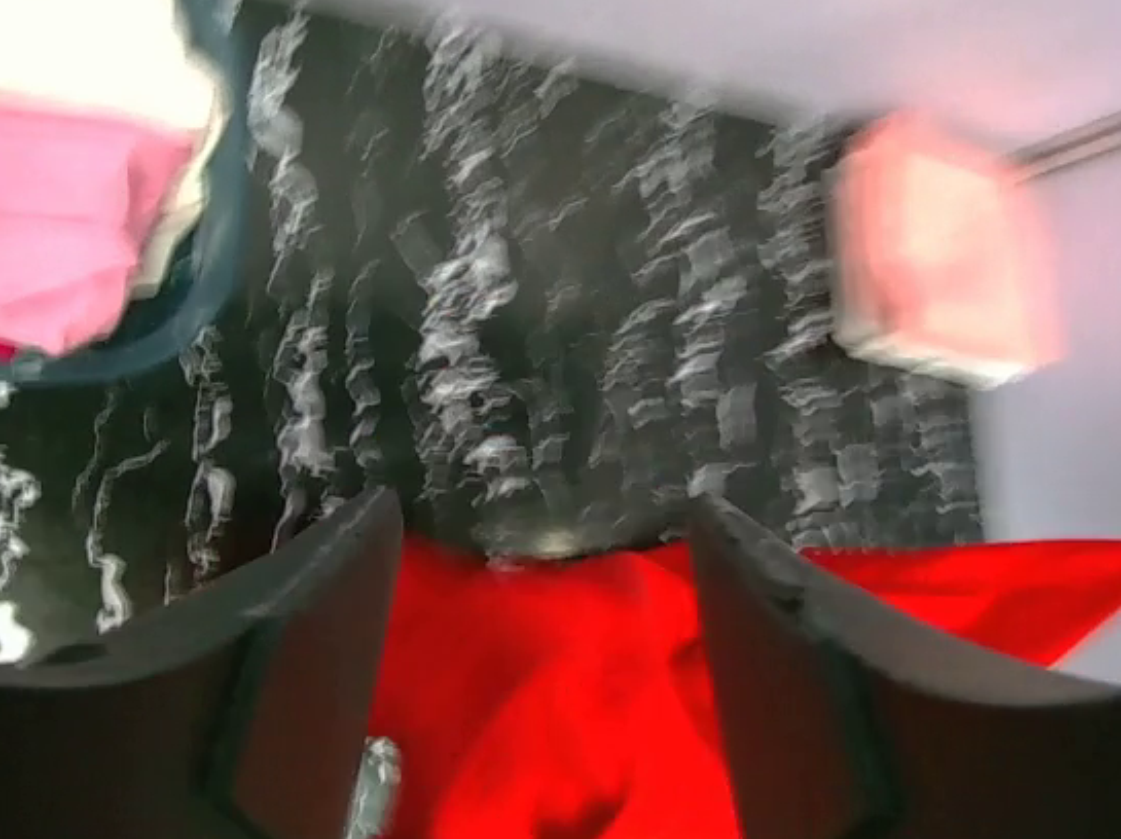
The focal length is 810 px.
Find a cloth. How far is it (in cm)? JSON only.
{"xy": [25, 206], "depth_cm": 36.9}
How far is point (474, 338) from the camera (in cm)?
59.0
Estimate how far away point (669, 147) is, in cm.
70.6
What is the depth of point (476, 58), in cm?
62.0
